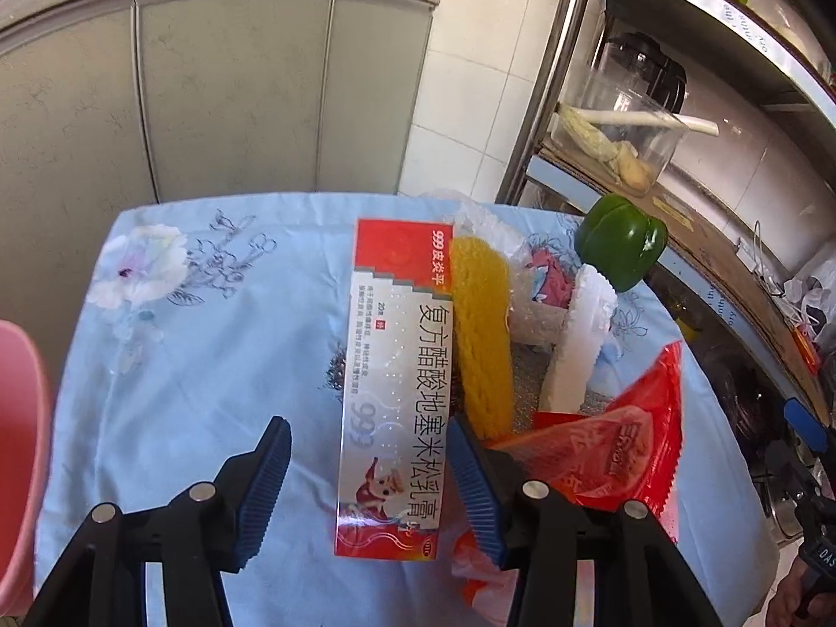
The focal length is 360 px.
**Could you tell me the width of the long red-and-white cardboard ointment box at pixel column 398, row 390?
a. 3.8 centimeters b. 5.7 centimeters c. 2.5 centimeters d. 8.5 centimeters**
a.

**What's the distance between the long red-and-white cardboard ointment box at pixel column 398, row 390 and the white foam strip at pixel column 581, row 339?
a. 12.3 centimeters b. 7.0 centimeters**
a.

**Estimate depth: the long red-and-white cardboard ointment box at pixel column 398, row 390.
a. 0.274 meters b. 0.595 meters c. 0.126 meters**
c.

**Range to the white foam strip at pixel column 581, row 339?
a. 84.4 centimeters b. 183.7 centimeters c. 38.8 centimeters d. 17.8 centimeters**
d.

